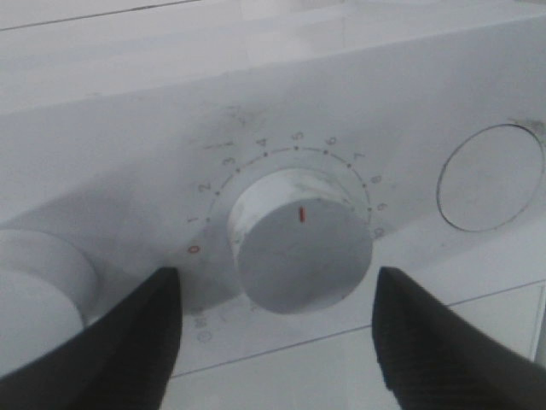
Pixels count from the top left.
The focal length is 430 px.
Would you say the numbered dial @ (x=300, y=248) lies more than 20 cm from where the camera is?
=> Nope.
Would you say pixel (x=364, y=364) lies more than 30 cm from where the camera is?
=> Nope.
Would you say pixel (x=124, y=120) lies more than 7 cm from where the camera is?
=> Yep.
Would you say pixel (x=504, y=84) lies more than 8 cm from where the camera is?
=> Yep.
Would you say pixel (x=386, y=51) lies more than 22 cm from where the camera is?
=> Nope.
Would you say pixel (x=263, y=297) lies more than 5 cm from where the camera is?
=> Yep.
